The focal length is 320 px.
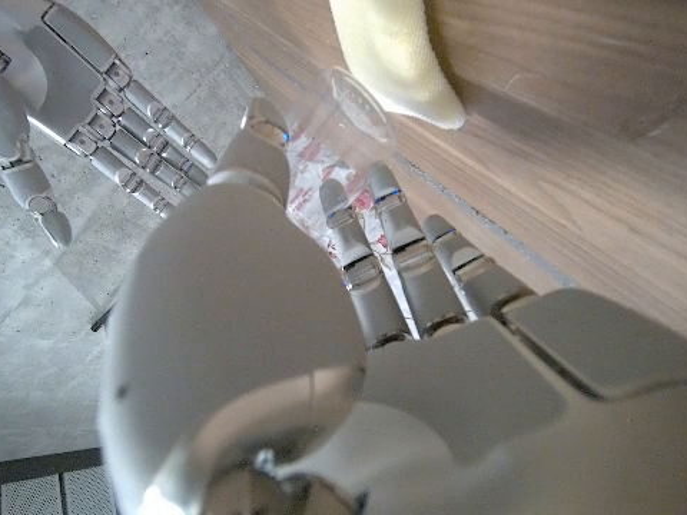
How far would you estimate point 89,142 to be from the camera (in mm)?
260

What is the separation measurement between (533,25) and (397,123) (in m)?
0.176

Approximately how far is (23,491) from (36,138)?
1232mm

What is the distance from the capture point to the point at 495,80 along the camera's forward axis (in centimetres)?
16.5

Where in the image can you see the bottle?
[304,143]

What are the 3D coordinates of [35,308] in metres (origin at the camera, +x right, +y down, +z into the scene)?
(-0.866, 0.131, 0.831)

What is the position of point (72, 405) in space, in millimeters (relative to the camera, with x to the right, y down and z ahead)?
(-1027, 515, 1123)

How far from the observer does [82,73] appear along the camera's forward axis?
0.802 feet

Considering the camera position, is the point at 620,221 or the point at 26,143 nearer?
the point at 620,221

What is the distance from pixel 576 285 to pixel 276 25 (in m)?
0.381

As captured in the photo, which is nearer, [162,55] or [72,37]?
[72,37]

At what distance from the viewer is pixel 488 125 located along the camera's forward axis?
0.639 ft

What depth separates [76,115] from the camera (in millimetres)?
248

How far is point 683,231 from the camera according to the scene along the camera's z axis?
14.5cm

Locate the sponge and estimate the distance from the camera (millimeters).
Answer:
(394, 50), 175 millimeters

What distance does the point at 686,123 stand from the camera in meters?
0.113

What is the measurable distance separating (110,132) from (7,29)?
81 millimetres

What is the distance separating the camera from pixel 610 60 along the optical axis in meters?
0.117

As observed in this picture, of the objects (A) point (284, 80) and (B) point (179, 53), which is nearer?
(A) point (284, 80)
